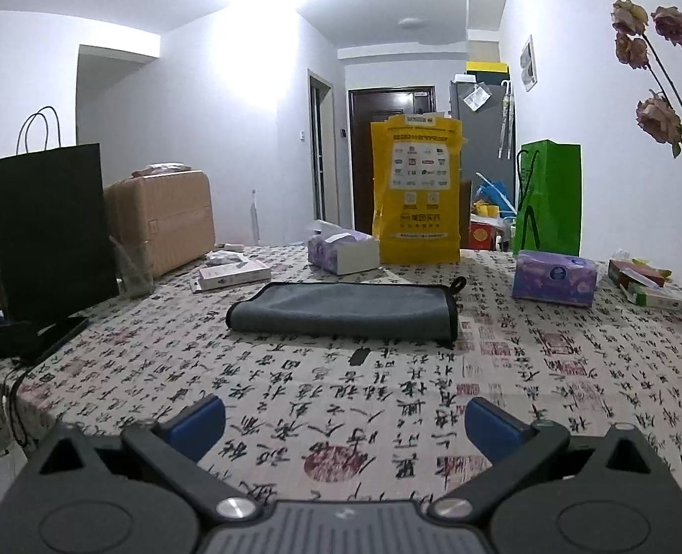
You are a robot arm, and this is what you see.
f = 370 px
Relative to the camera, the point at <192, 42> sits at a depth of 9.3 ft.
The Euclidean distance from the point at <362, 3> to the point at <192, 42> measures 5.5 ft.
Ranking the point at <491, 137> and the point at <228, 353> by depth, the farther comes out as the point at <491, 137>.
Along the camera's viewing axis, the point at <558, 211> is 2.0 ft out.
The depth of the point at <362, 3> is 9.6 ft.
